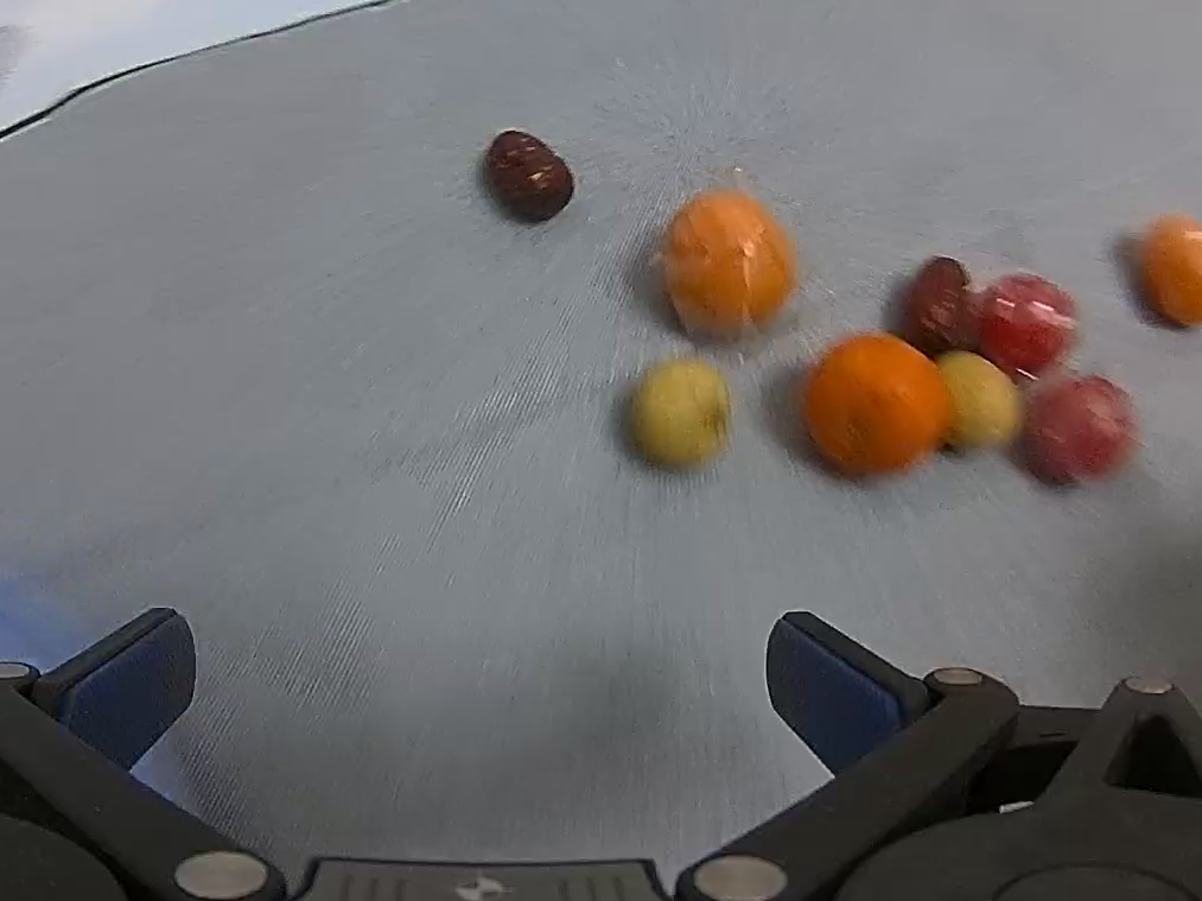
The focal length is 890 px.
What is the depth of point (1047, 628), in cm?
18.3
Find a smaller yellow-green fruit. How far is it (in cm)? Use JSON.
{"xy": [680, 403], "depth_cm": 21.0}
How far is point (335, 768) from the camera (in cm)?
18.4
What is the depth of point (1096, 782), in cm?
6.3
